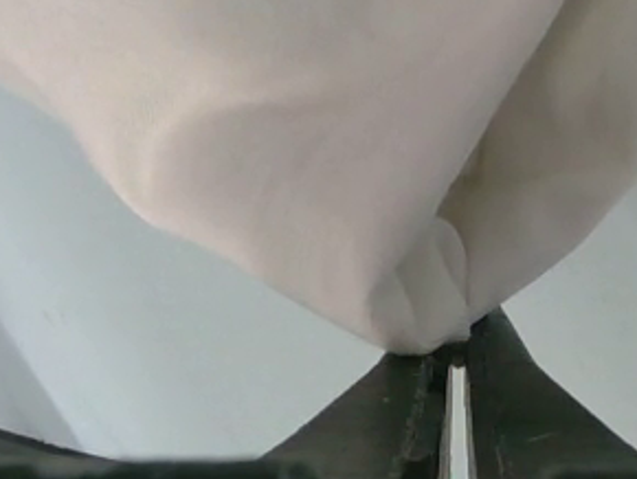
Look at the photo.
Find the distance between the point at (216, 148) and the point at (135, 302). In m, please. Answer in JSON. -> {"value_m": 0.227}
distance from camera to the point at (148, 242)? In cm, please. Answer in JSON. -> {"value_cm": 32.3}
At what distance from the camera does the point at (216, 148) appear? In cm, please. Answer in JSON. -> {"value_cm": 14.2}
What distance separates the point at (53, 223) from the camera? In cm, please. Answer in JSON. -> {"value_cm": 36.4}
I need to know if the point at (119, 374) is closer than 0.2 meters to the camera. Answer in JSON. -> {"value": false}
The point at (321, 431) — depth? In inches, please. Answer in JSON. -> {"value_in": 3.5}
